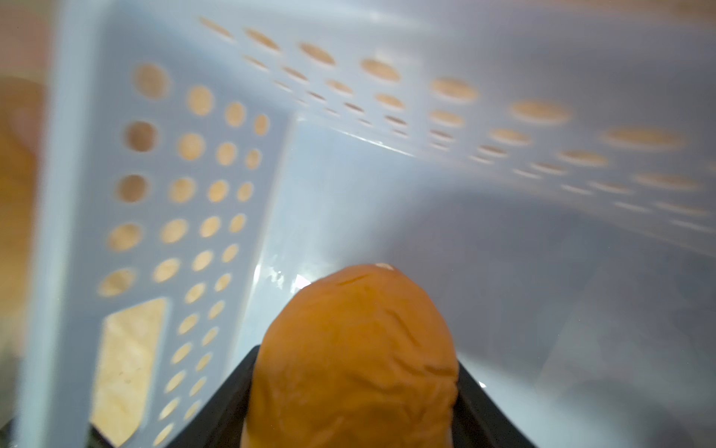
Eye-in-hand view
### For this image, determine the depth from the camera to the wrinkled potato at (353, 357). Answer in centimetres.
~6.9 cm

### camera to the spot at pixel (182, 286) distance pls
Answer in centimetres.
~10.4 cm

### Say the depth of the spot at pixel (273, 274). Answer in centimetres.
~13.7 cm

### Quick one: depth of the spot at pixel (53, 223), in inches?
~2.5 in

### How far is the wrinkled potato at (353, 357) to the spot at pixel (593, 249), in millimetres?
~95 mm

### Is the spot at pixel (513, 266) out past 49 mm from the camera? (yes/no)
Yes

